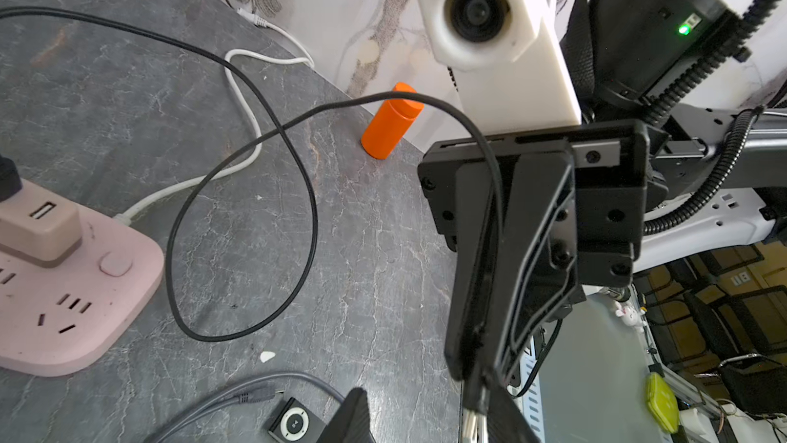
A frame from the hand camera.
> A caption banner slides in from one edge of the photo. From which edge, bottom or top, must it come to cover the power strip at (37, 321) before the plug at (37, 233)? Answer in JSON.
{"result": "bottom"}
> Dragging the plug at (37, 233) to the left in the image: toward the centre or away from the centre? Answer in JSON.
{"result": "away from the centre"}
